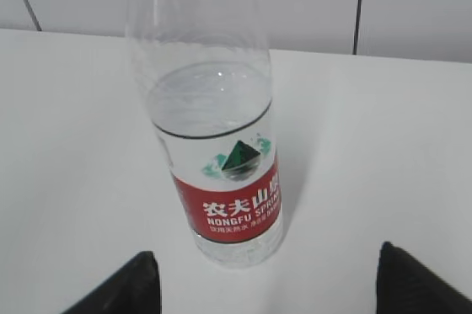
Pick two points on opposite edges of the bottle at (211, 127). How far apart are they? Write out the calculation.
Actual size ~ 5.4 cm
Opposite edges: (158, 138), (271, 117)
Size in the image = sqrt((271 - 158)**2 + (138 - 117)**2) = 115 px
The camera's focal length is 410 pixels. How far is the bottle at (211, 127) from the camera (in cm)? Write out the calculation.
Distance from the camera = focal length * actual size / size in the image = 410 * 5.4 / 115 = 19.3 cm
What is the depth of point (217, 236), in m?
0.244
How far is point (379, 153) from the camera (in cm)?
34.6
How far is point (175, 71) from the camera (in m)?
0.164
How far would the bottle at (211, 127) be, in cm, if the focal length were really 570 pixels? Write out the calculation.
Distance from the camera = focal length * actual size / size in the image = 570 * 5.4 / 115 = 26.8 cm
